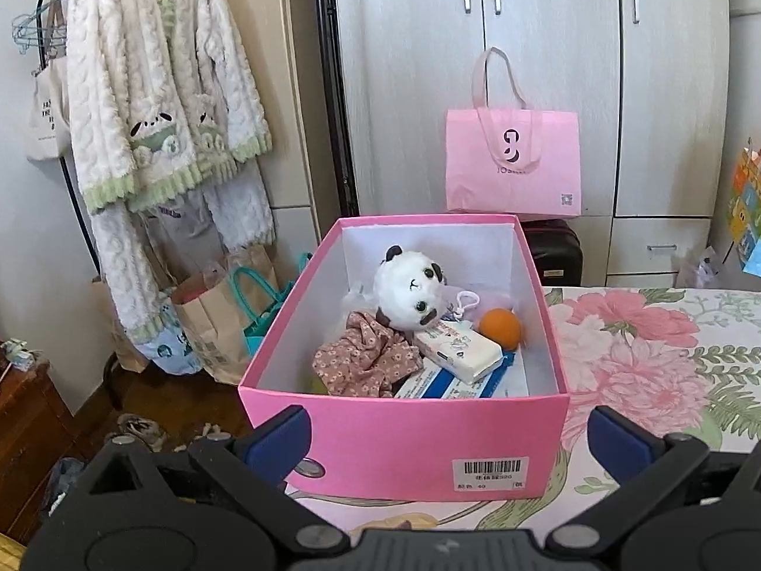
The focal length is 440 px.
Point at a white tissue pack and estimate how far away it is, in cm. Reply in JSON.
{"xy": [462, 346], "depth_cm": 39.0}
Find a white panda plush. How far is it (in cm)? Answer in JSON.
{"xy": [408, 292], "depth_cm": 38.4}
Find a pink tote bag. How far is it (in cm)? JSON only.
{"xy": [512, 160], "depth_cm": 96.1}
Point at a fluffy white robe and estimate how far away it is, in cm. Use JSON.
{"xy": [158, 98], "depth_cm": 70.7}
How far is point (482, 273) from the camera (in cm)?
50.9
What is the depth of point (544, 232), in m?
1.007
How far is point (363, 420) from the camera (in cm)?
25.3
